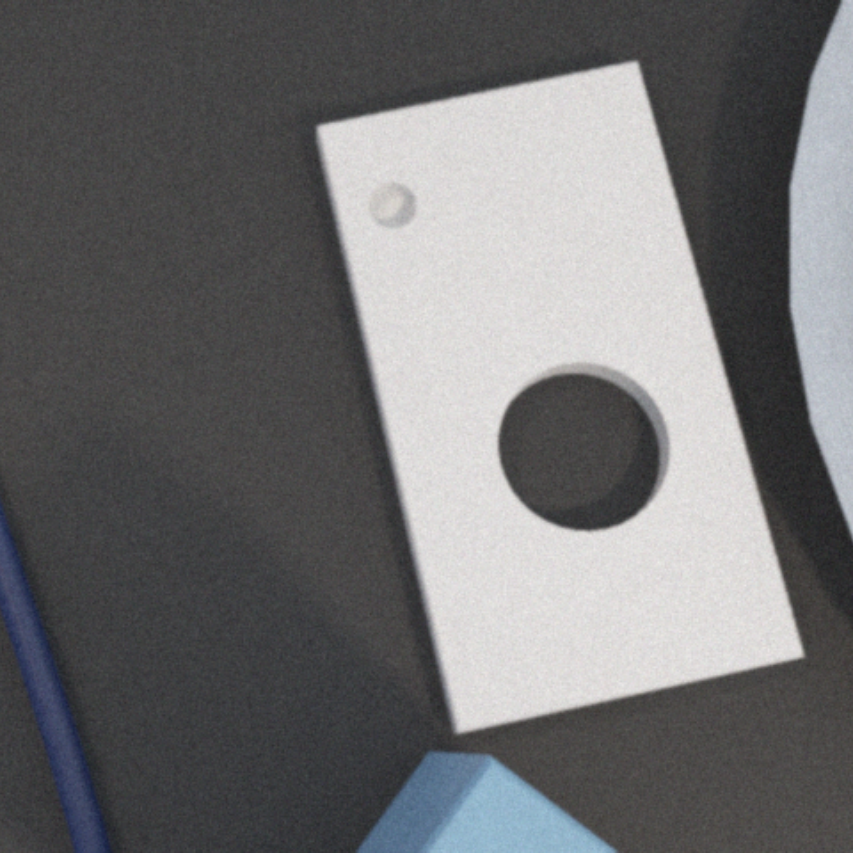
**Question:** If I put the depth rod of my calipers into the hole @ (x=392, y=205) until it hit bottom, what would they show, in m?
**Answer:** 0.004

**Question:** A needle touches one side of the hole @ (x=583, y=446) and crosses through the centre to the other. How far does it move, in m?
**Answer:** 0.032

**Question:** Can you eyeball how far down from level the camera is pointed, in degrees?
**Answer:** 77

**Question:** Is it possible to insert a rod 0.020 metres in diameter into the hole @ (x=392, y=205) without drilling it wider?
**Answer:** no

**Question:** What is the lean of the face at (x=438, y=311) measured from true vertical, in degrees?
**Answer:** 90

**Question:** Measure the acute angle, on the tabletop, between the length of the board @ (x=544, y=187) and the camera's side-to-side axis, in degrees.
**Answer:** 77

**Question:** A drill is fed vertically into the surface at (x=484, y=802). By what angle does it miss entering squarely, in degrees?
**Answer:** 0

